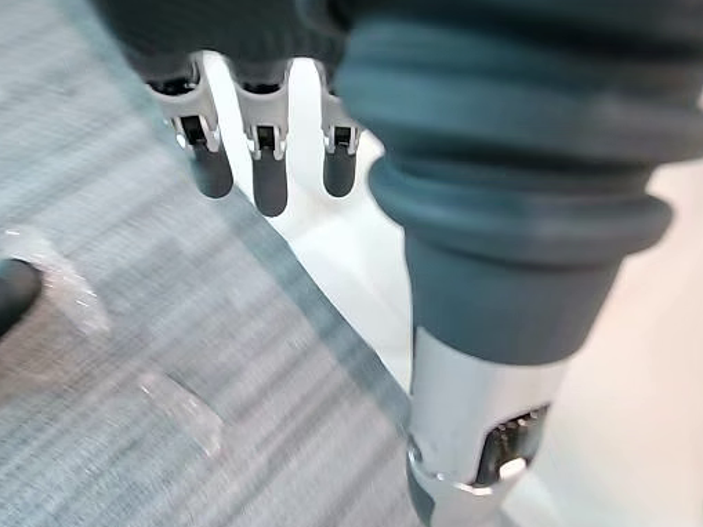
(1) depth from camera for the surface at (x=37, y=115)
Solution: 63.7 centimeters.
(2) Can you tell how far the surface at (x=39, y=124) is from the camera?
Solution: 63.2 centimeters.
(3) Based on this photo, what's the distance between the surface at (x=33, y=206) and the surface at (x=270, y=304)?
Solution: 36.3 centimeters.
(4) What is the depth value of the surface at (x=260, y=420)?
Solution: 58.2 centimeters.
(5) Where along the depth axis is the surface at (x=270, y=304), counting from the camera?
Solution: 63.5 centimeters.
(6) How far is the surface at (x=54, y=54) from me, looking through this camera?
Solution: 67.0 centimeters.
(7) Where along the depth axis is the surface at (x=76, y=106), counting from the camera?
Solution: 65.4 centimeters.
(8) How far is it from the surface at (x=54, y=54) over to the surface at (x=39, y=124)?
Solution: 12.9 centimeters.
